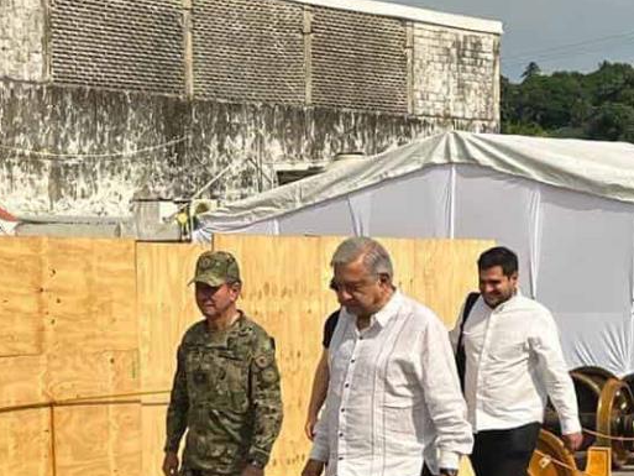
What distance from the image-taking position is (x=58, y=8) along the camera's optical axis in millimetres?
34664

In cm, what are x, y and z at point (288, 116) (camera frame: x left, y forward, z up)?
(71, 4025, 301)

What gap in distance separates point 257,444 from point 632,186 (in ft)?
36.7

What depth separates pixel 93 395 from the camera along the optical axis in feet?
31.1

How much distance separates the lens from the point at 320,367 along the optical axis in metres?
7.97

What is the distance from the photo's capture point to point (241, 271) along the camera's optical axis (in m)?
10.3

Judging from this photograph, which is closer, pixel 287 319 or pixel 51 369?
pixel 51 369

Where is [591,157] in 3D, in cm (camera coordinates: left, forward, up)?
(-335, 1981, 98)

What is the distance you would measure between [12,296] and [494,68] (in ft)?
128

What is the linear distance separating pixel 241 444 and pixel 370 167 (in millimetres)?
11943

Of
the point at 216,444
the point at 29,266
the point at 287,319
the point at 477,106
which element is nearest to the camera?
the point at 216,444

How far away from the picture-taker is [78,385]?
9.39m

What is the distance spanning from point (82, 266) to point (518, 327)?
101 inches

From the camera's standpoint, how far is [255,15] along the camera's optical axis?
130 ft

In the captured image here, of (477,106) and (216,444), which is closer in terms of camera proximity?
(216,444)

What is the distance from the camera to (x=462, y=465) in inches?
496

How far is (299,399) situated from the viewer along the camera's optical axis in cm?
1098

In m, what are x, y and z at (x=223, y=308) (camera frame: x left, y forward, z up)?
(0.44, 7.58, -0.33)

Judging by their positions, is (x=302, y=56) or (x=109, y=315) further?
(x=302, y=56)

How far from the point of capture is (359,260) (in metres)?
6.41

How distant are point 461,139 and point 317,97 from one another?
74.7 ft

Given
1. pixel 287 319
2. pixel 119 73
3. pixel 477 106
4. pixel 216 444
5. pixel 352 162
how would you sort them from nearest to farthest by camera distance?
1. pixel 216 444
2. pixel 287 319
3. pixel 352 162
4. pixel 119 73
5. pixel 477 106

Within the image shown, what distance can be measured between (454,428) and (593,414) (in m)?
10.5
